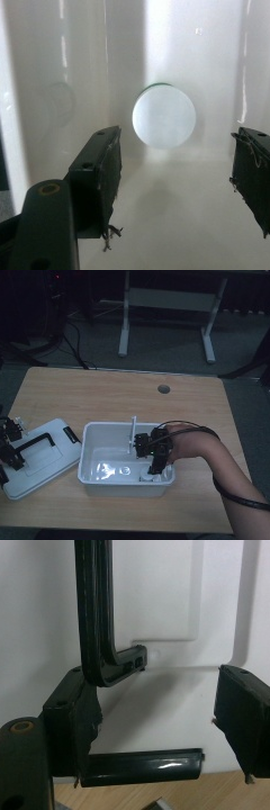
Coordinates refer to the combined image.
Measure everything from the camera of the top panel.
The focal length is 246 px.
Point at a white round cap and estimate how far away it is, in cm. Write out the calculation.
Position in the image: (164, 115)
Endpoints: (135, 103), (191, 131)
Size in the image = √((191 − 135)² + (131 − 103)²) = 63 px
Real size ≈ 3.9 cm
Distance from the camera = focal length × real size ÷ size in the image = 246 × 3.9 ÷ 63 = 15.2 cm
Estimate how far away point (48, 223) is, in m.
0.06
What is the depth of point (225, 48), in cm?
19.6
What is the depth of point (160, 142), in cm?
15.4
